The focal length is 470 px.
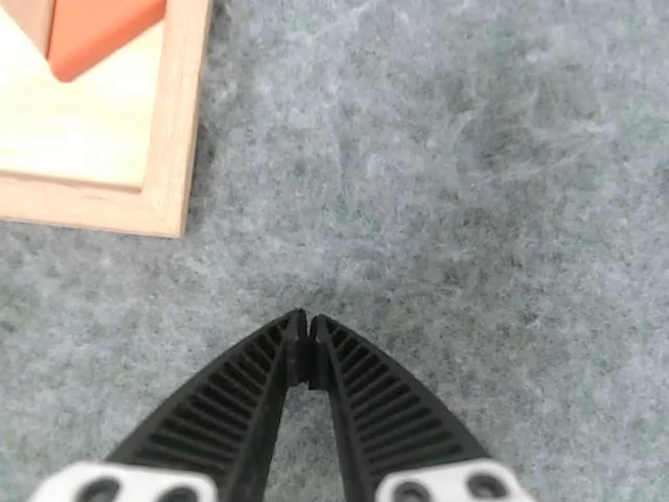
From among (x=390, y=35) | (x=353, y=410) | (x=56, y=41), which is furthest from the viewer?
(x=390, y=35)

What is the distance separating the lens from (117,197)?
12.6 cm

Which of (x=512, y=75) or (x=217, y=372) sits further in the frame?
(x=512, y=75)

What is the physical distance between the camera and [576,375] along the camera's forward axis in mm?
154

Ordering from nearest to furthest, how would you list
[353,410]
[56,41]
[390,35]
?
[353,410], [56,41], [390,35]

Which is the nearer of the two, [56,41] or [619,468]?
[56,41]

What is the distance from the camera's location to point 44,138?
12.6 centimetres

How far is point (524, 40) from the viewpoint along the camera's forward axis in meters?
0.154

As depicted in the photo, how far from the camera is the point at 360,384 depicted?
102 millimetres

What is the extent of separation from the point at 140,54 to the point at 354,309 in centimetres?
9.3

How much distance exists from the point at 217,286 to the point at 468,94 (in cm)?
9.7

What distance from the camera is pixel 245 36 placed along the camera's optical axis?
0.139 meters

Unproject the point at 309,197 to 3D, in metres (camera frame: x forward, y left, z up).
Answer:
(0.140, 0.006, 0.015)

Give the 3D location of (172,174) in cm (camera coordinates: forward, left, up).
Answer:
(12.7, 4.2, 1.9)

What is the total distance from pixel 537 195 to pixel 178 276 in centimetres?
11.4

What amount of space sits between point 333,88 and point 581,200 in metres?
0.089

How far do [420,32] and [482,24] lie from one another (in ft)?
0.069

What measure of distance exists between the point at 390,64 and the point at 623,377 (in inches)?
4.98

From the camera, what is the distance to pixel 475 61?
0.151 m

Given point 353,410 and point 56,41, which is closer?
point 353,410

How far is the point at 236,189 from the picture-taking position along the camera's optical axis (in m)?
0.137

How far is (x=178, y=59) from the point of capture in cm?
12.8

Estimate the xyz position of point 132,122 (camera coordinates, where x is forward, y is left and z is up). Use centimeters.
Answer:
(13.0, 5.4, 3.4)
